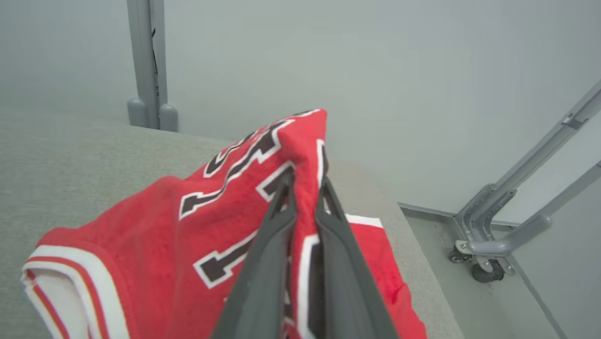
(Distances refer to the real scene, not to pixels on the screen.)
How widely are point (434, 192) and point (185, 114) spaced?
31.26 inches

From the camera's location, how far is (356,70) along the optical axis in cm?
58.0

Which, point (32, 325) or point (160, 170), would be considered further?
point (160, 170)

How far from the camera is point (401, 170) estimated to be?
788 mm

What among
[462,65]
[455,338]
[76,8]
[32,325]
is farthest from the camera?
[462,65]

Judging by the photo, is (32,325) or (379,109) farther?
(379,109)

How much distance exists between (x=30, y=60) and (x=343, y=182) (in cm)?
67.8

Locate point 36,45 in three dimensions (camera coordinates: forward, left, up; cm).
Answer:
(48.7, 52.6, 24.7)

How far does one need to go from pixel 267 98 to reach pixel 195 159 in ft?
1.116

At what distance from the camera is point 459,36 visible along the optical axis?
0.512 metres

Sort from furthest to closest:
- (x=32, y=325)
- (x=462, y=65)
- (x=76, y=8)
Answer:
1. (x=462, y=65)
2. (x=76, y=8)
3. (x=32, y=325)

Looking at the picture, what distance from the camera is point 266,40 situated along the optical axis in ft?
1.726

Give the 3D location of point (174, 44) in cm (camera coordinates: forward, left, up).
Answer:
(51.5, 25.6, 25.4)

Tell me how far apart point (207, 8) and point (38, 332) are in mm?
524

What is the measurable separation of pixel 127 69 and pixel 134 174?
0.402 metres

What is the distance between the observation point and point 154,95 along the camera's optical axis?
1.917 ft

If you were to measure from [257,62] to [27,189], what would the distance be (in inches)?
17.46

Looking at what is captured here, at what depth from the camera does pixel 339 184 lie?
0.370 metres

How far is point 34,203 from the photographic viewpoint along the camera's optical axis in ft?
0.696

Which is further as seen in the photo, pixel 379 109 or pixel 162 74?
pixel 379 109

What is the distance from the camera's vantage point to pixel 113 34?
0.494m

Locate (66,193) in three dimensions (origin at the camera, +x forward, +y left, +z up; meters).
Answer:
(0.229, 0.213, -0.022)

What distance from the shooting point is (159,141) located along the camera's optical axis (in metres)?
0.324
